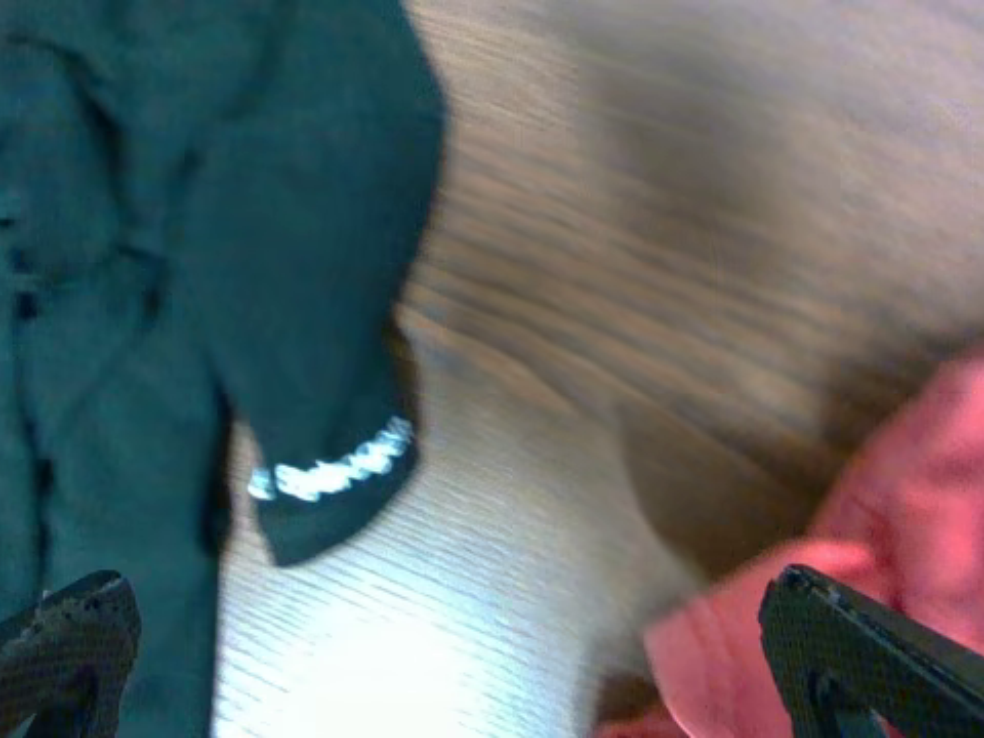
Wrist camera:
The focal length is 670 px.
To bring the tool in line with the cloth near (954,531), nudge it right.
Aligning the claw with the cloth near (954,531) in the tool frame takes 14.3 cm to the right and 5.2 cm down.
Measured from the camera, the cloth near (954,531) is 18.8 cm away.
